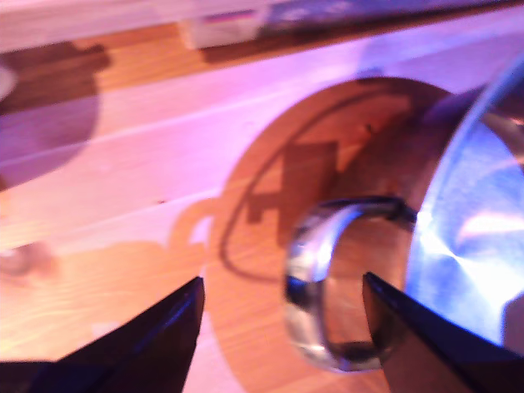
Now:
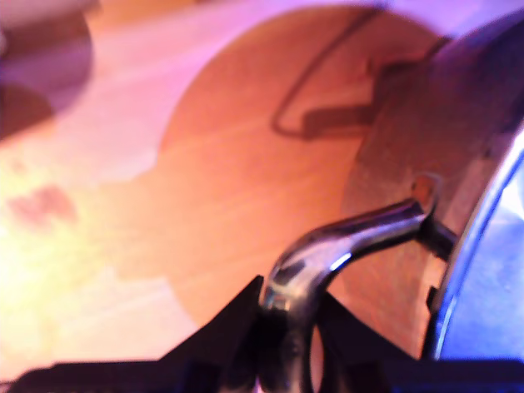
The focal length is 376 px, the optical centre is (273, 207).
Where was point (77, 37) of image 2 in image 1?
[84, 91]
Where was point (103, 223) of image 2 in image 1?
[90, 284]
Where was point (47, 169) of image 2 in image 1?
[35, 223]
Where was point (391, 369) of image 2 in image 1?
on the gripper
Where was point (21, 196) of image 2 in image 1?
[0, 252]
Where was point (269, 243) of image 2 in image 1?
[271, 306]
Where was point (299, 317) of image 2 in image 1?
moved
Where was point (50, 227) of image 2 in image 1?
[29, 289]
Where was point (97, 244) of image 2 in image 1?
[81, 308]
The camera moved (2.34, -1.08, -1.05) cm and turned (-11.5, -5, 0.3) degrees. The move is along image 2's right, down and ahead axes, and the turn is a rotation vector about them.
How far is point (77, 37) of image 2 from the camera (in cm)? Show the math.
In image 1: (84, 91)
Lens distortion: small
With the camera's turn undone = (84, 91) rotated by (11.5, 5, -0.3) degrees = (109, 10)
Shift in x = 109 - 77 = 32 px
Pixels from centre = 109 - 273 = -164 px
Depth = (focal length × move right - pixels from centre × move ahead) / shift = (376 × 2.34 - (-164) × (-1.05)) / 32 = (879.84 - 172.2) / 32 = 707.64 / 32 = 22.1 cm
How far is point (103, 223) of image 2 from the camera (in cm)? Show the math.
In image 1: (90, 284)
Lens distortion: small
With the camera's turn undone = (90, 284) rotated by (11.5, 5, -0.3) degrees = (132, 207)
Shift in x = 132 - 103 = 29 px
Pixels from centre = 132 - 273 = -141 px
Depth = (focal length × move right - pixels from centre × move ahead) / shift = (376 × 2.34 - (-141) × (-1.05)) / 29 = (879.84 - 148.05) / 29 = 731.79 / 29 = 25.2 cm
